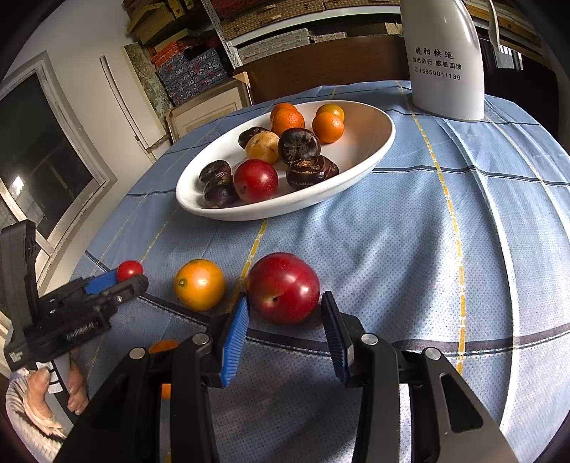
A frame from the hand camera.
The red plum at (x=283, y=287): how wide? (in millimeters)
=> 41 millimeters.
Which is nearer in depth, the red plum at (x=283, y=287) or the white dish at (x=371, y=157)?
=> The red plum.
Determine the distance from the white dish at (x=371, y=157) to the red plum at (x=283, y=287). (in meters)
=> 0.11 meters.
